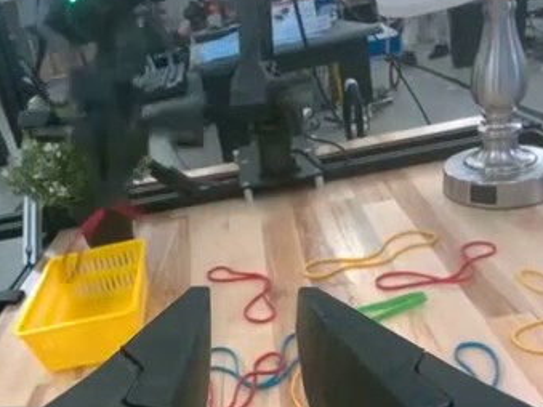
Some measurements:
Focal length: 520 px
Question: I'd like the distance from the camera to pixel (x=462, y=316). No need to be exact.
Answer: 18 in

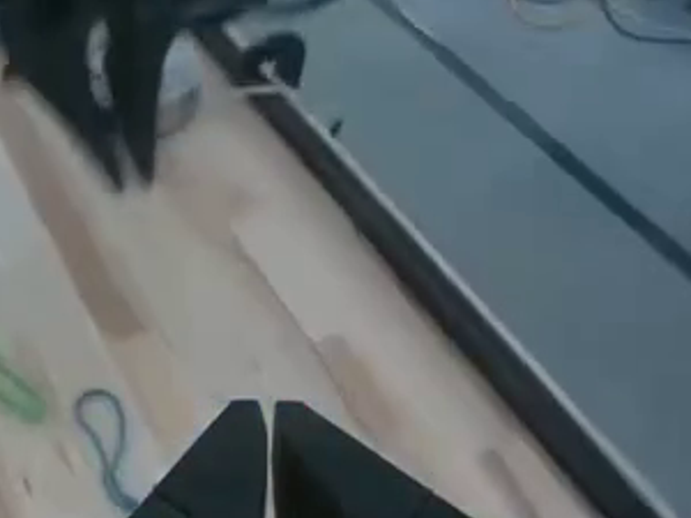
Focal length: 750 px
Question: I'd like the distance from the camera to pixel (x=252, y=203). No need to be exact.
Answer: 24 in

